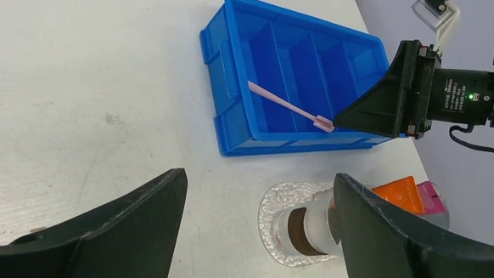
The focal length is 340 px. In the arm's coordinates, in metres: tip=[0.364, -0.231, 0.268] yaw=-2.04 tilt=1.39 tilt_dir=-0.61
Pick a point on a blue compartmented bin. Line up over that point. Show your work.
Blue compartmented bin: pixel (253, 123)
Spot straight below the gripper: (114, 245)
Offset right in the picture ≈ 0.102 m
Offset up in the picture ≈ 0.133 m
Picture right, in the arm's axes = (cos(yaw), sin(yaw)) = (cos(-2.04), sin(-2.04)) = (-0.452, -0.892)
Picture up, in the arm's axes = (-sin(yaw), cos(yaw)) = (0.892, -0.452)
Move = offset right × picture right + offset up × picture up = 0.102 × (-0.452, -0.892) + 0.133 × (0.892, -0.452) = (0.073, -0.151) m
New position = tip + move = (0.364, -0.231) + (0.073, -0.151) = (0.437, -0.382) m
Length of the move = √(0.073² + (-0.151)²) = 0.168 m
Lined up to begin with (within 0.02 m)? 0.168 ≥ 0.02, so no
